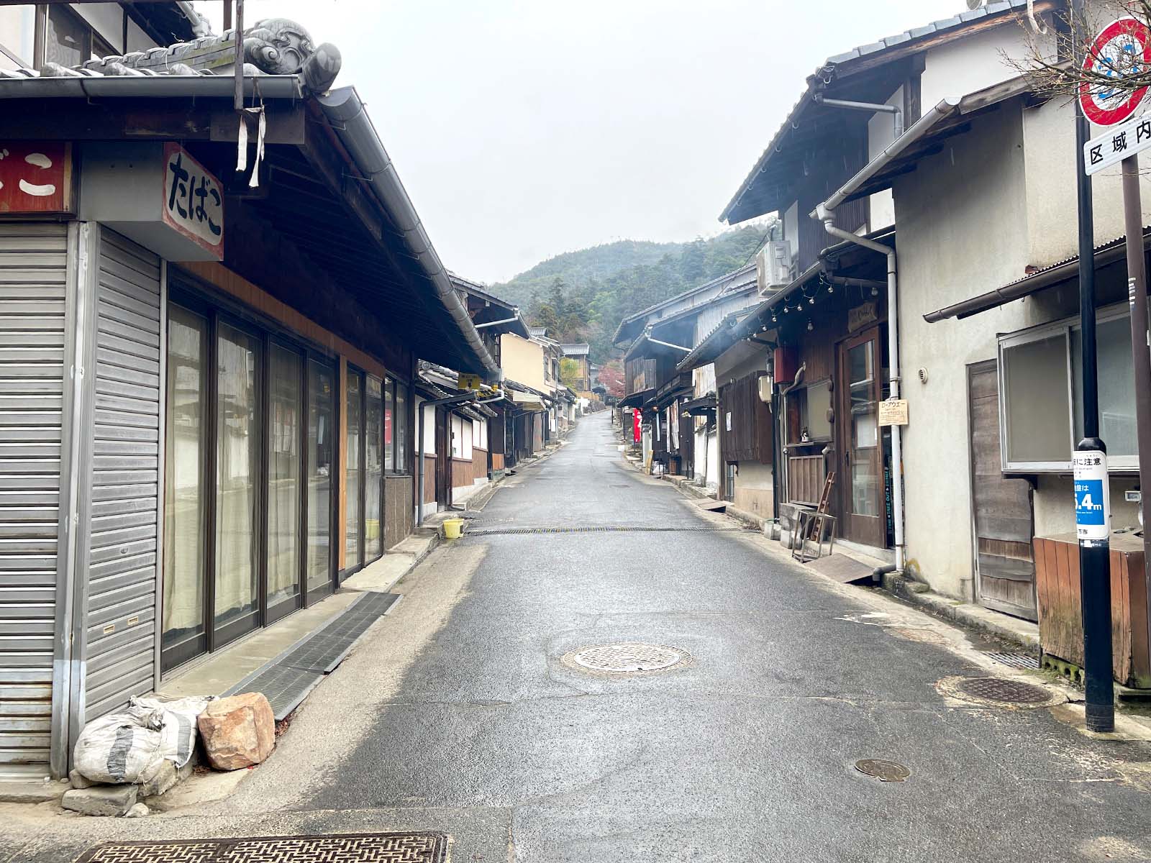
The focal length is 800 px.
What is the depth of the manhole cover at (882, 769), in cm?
450.8
